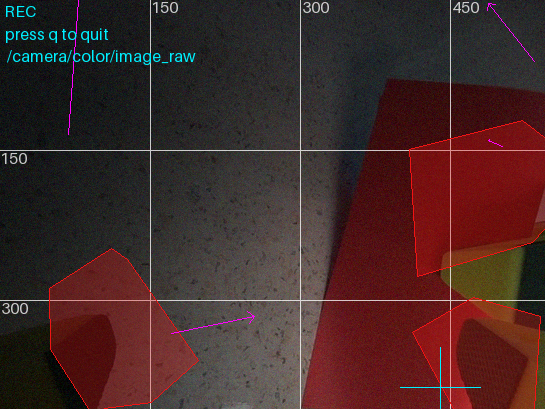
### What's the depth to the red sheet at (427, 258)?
Roughly 19.2 centimeters

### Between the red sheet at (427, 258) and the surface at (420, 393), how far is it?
Roughly 7.3 centimeters

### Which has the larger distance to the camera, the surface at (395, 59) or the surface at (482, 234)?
The surface at (395, 59)

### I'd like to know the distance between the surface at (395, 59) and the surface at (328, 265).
Roughly 17.2 centimeters

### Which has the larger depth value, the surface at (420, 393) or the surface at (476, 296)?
The surface at (420, 393)

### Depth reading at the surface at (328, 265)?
Roughly 22.2 centimeters

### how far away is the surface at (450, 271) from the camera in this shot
Roughly 17.7 centimeters

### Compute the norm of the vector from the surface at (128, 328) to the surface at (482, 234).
Roughly 17.6 centimeters

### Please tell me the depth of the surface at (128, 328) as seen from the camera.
Roughly 14.9 centimeters

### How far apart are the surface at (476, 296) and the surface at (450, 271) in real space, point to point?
Roughly 1.8 centimeters

